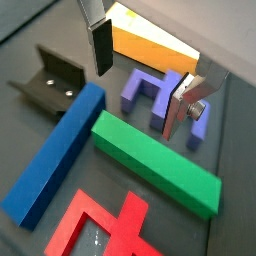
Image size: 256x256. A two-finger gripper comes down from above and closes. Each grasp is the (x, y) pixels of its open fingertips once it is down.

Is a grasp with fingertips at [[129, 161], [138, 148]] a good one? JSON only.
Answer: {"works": false, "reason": "too_narrow"}

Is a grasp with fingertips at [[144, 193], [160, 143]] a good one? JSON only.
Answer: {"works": true}

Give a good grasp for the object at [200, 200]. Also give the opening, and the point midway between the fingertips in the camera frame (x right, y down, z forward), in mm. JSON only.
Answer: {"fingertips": [[138, 194], [160, 139]], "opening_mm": 84, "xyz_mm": [42, 46, 259]}

